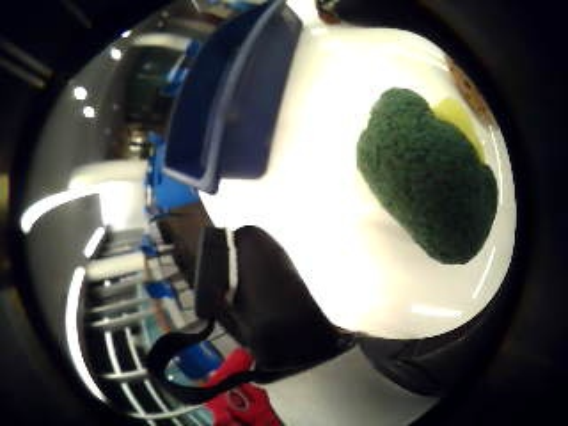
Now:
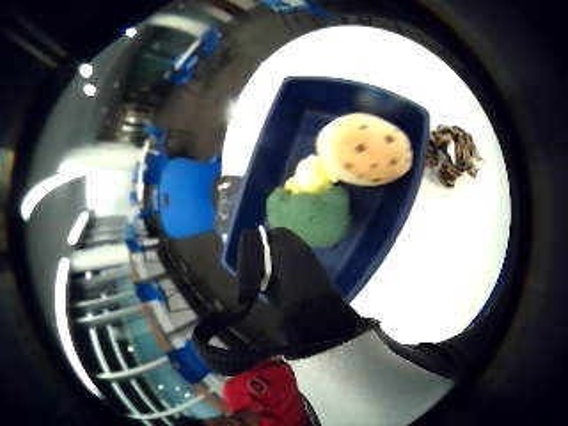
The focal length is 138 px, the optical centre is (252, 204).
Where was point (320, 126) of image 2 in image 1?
[237, 47]
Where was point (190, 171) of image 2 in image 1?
hidden
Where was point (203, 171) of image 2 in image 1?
hidden
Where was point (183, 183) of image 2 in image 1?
hidden
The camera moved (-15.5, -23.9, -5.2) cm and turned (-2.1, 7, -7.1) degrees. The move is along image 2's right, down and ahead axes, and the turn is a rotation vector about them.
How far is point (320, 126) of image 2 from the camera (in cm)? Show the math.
Same point in image 1: (237, 47)
Lens distortion: too large to triangulate
Depth ~ 24.6 cm
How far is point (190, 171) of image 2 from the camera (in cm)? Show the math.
Same point in image 1: hidden, so can't triangulate
Depth ~ 74.2 cm
